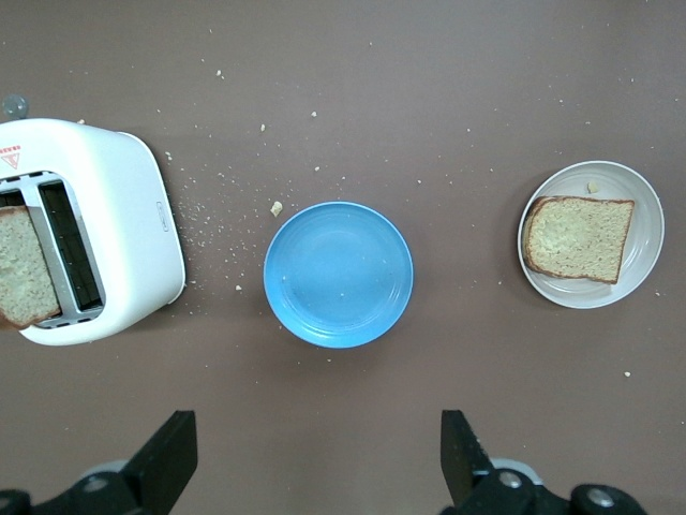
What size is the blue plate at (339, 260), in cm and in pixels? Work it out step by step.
True size ≈ 19.6 cm
Edges: (264, 275), (412, 275)
Size in pixels = 412 - 264 = 148 px
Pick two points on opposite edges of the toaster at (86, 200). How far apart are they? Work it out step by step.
True size ≈ 20.9 cm
Edges: (74, 123), (108, 335)
Size in pixels = √((108 - 74)² + (335 - 123)²) = 215 px
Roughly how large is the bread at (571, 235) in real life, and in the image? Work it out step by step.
True size ≈ 13.6 cm
Edges: (523, 229), (624, 242)
Size in pixels = √((624 - 523)² + (242 - 229)²) = 102 px
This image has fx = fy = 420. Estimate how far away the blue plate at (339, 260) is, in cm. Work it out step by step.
Distance = focal length · true size / size in pixels = 420 · 19.6 / 148 = 55.6 cm
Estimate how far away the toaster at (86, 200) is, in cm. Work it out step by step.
Distance = focal length · true size / size in pixels = 420 · 20.9 / 215 = 40.8 cm
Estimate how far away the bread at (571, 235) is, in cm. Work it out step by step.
Distance = focal length · true size / size in pixels = 420 · 13.6 / 102 = 56.0 cm
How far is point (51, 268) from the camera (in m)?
0.41
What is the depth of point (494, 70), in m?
0.53
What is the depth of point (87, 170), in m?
0.39
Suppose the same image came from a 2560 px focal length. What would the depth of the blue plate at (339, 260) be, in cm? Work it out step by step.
Distance = focal length · true size / size in pixels = 2560 · 19.6 / 148 = 339.0 cm
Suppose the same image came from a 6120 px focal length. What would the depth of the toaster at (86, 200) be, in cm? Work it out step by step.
Distance = focal length · true size / size in pixels = 6120 · 20.9 / 215 = 594.9 cm
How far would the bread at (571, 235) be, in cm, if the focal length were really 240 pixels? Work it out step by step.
Distance = focal length · true size / size in pixels = 240 · 13.6 / 102 = 32.0 cm
